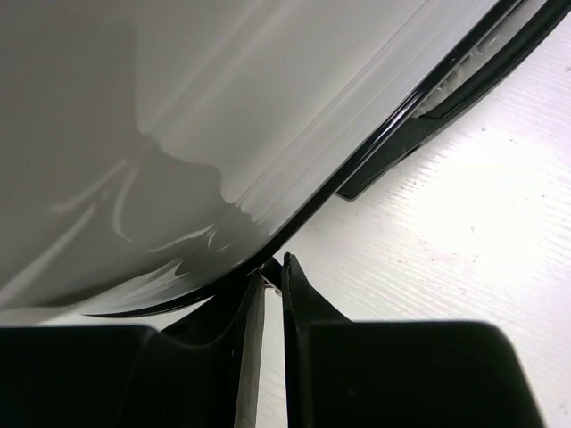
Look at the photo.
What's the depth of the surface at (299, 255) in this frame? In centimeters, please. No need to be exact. Estimated at 24cm.
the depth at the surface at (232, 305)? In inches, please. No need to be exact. Depth: 4in.
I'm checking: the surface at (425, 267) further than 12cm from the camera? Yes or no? yes
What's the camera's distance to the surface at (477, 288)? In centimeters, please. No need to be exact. 22cm.
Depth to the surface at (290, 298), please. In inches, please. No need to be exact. Approximately 4in.
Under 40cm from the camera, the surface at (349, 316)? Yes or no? yes
